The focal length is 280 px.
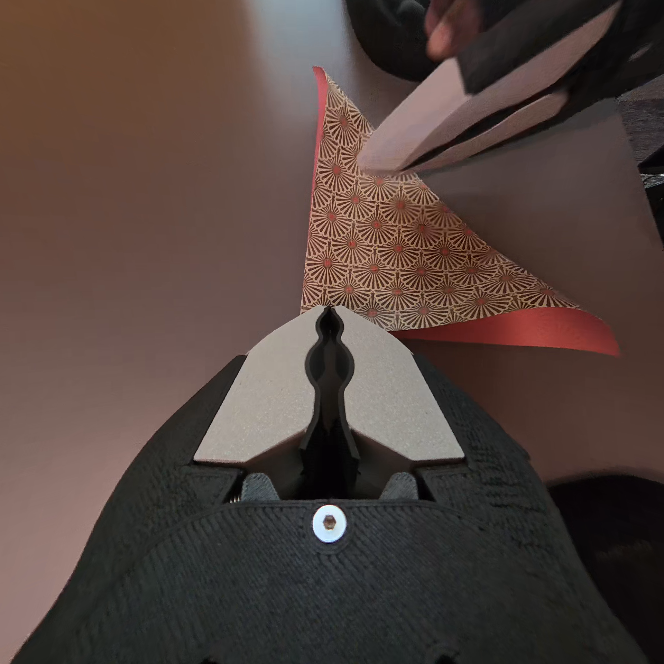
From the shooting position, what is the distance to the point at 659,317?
0.498 ft

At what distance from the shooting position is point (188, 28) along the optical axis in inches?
6.85

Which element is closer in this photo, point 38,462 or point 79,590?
point 79,590

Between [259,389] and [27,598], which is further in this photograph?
[27,598]

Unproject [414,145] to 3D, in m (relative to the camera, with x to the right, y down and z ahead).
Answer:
(0.035, -0.079, 0.119)

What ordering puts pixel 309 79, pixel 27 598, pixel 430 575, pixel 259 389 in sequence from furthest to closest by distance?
pixel 309 79 > pixel 27 598 > pixel 259 389 > pixel 430 575

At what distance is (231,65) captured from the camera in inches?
6.72

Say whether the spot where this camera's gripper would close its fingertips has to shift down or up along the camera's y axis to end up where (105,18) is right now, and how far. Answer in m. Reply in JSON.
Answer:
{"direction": "up", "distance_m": 0.185}

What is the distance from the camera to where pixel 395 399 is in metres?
0.079

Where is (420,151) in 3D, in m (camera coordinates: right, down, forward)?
(0.039, -0.080, 0.123)

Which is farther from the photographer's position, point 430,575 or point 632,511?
point 632,511

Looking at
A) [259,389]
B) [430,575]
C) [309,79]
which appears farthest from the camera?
[309,79]

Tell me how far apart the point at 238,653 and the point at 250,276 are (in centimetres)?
13.7

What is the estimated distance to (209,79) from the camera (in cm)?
16.9

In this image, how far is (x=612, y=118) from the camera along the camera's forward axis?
0.568 ft

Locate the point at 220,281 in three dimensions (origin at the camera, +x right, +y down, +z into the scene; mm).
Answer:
(-59, -27, 148)

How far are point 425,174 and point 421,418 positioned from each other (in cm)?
14.9

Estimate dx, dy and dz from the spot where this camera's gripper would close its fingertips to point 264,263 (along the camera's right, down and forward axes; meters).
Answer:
(-0.036, -0.027, 0.007)

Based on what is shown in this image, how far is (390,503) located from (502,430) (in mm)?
37

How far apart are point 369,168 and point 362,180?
22 millimetres

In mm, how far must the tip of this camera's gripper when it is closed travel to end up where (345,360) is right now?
49

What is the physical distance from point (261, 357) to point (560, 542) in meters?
0.084

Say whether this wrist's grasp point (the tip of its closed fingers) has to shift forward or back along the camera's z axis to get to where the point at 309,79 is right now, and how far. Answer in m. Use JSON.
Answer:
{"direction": "forward", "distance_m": 0.028}

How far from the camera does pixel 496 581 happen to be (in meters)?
0.043

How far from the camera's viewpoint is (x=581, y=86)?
0.114 m

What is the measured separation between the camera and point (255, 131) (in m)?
0.164

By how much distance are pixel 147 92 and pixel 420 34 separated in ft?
0.531
